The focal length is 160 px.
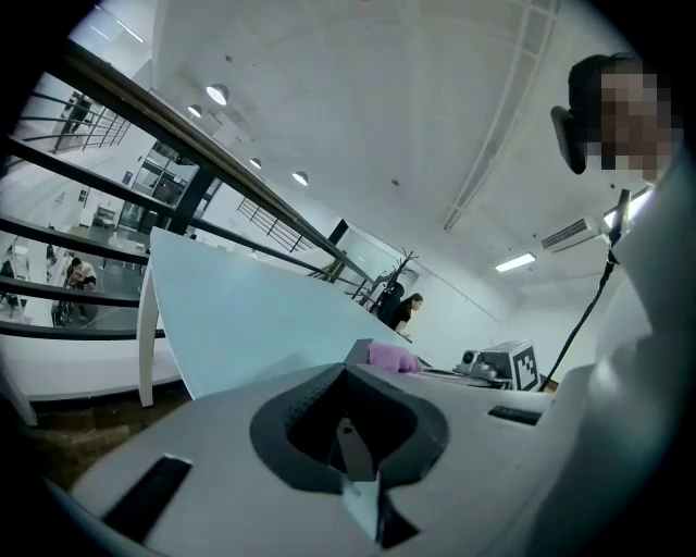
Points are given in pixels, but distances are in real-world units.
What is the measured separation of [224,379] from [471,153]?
11.366 feet

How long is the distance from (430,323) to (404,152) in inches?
170.36

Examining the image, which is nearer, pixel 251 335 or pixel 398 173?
pixel 251 335

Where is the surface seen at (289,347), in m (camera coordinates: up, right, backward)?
(-0.135, -0.114, -0.300)

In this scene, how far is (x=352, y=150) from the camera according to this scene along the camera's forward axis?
3.306 meters

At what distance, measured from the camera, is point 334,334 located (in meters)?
0.488

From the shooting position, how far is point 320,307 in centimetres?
63.5

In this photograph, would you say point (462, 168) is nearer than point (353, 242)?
Yes

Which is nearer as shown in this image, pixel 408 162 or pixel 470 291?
pixel 408 162

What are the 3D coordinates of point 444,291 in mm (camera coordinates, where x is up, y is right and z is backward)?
(-341, 2747, -4283)

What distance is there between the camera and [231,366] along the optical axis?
177mm

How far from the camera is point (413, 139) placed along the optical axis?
7.577 ft

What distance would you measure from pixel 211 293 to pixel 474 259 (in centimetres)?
544.8

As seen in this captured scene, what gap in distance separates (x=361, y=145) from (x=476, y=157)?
92.81 inches

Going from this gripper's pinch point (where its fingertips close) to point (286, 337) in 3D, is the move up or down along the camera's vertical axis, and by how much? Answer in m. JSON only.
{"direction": "down", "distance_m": 0.070}

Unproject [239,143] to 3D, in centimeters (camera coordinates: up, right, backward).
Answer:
(478.2, -378.7, -413.4)

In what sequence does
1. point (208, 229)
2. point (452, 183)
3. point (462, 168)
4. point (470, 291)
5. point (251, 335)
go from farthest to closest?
1. point (470, 291)
2. point (452, 183)
3. point (462, 168)
4. point (208, 229)
5. point (251, 335)

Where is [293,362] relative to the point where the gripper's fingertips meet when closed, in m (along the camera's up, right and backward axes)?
(-0.095, -0.105, -0.154)

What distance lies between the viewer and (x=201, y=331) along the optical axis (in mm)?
187

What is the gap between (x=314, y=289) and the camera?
835 millimetres

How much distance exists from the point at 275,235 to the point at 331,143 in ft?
11.454

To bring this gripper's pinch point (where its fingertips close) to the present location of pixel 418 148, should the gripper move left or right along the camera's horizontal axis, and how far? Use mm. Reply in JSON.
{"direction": "right", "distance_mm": 1299}

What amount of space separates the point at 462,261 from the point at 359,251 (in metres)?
3.272

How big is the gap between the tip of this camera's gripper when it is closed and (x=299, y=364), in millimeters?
212

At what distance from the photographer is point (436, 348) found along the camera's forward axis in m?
4.234

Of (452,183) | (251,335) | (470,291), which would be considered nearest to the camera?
(251,335)

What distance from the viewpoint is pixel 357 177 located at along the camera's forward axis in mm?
4195
